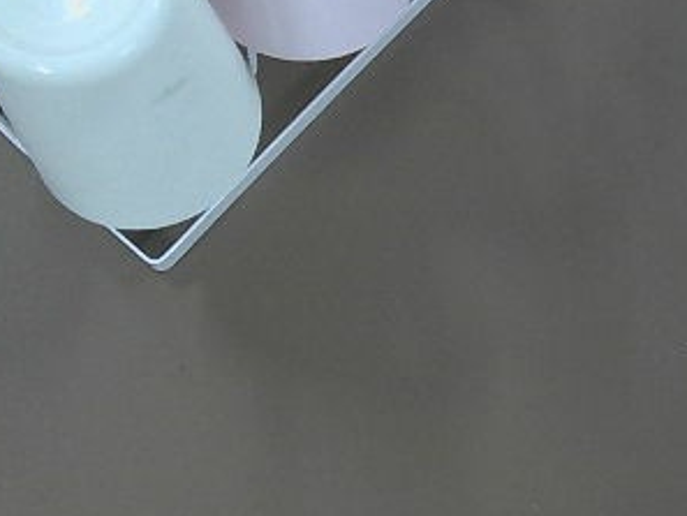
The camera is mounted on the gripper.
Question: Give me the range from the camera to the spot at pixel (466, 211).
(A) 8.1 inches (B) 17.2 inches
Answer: B

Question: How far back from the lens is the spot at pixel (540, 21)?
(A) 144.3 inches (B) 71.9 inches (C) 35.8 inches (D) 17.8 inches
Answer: D

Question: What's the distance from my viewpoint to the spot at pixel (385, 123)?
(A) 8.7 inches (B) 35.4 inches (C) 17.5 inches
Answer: C

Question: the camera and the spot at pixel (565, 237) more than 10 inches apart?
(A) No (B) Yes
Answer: B

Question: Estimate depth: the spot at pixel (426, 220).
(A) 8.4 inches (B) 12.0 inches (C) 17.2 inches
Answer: C

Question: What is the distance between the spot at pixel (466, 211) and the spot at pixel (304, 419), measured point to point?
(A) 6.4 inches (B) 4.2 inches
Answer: B

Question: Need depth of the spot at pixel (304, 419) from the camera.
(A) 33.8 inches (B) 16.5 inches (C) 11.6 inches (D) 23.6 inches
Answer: B

